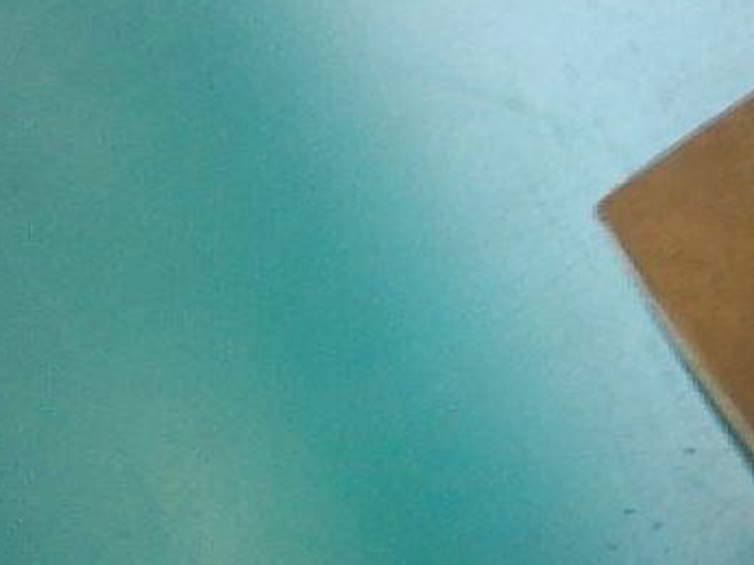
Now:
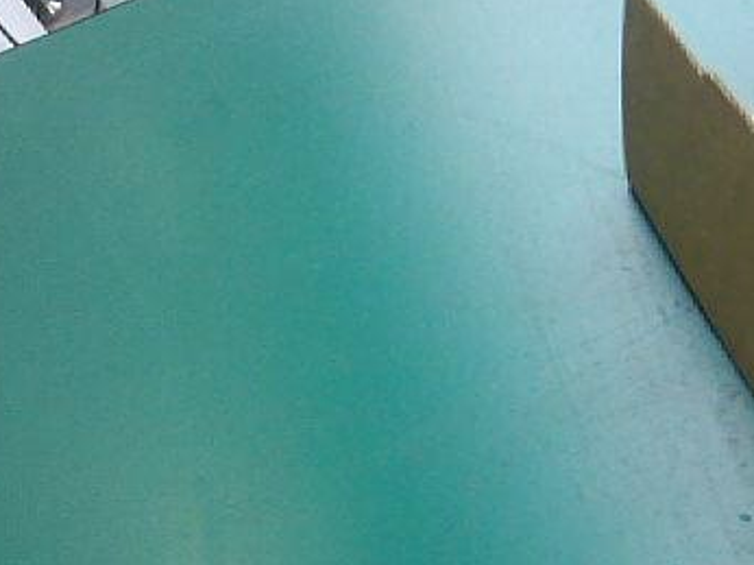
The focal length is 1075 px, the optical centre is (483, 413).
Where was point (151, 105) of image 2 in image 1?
[24, 81]
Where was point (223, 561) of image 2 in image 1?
[170, 560]
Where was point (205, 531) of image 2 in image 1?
[148, 531]
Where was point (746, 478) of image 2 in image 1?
[686, 410]
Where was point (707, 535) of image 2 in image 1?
[653, 473]
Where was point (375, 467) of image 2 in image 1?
[312, 444]
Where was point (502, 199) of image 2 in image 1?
[405, 142]
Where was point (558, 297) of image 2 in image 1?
[476, 241]
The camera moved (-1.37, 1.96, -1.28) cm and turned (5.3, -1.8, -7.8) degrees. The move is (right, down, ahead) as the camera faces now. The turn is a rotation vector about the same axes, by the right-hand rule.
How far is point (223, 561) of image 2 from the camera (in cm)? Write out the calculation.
In image 1: (170, 560)
Lens distortion: small
With the camera's turn undone = (170, 560) rotated by (-5.3, 1.8, 7.8) degrees = (178, 619)
Parallax in y = 619 - 561 = 58 px
Pixels from centre = 619 - 413 = 206 px
Depth = (focal length * move down - pixels from centre * move ahead) / parallax = (1075 * 1.96 - 206 * (-1.28)) / 58 = (2107 - (-263.68)) / 58 = 2370.68 / 58 = 40.9 cm
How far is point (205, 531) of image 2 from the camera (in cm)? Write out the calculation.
In image 1: (148, 531)
Lens distortion: small
With the camera's turn undone = (148, 531) rotated by (-5.3, 1.8, 7.8) degrees = (161, 586)
Parallax in y = 586 - 531 = 55 px
Pixels from centre = 586 - 413 = 173 px
Depth = (focal length * move down - pixels from centre * move ahead) / parallax = (1075 * 1.96 - 173 * (-1.28)) / 55 = (2107 - (-221.44)) / 55 = 2328.44 / 55 = 42.3 cm
